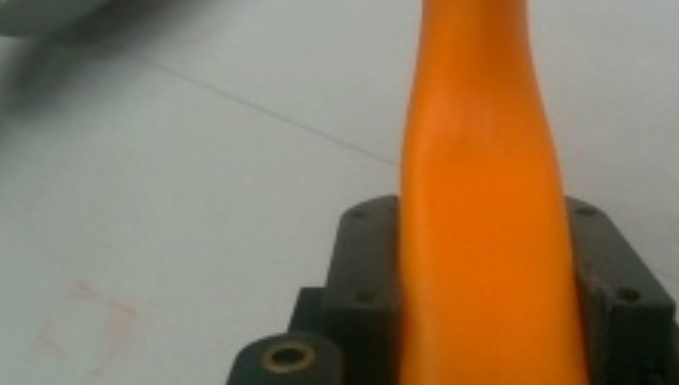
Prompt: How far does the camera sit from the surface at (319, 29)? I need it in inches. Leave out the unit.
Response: 10.5

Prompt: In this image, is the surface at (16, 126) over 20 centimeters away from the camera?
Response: yes

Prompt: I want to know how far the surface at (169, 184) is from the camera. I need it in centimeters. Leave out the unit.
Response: 26.2

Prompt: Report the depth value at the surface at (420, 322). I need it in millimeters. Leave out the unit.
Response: 79

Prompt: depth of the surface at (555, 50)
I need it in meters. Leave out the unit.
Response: 0.198

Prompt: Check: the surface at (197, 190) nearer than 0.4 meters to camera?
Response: yes

